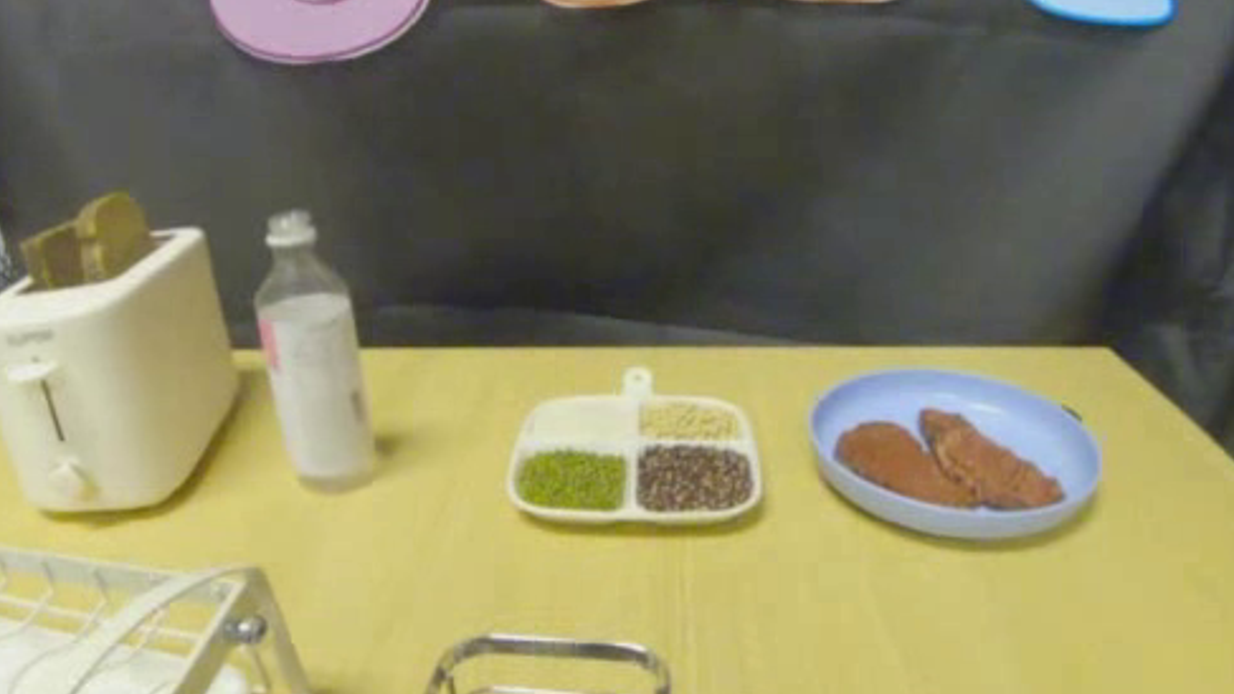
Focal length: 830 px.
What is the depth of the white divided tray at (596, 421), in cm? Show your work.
Real span ≈ 15.7 cm
Edges: (515, 445), (756, 445)
Apparent span = 756 - 515 = 241 px
Distance from the camera = focal length · real span / apparent span = 830 · 15.7 / 241 = 54.1 cm
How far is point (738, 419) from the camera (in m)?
0.563
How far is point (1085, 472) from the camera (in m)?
0.445
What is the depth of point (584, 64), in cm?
70.2
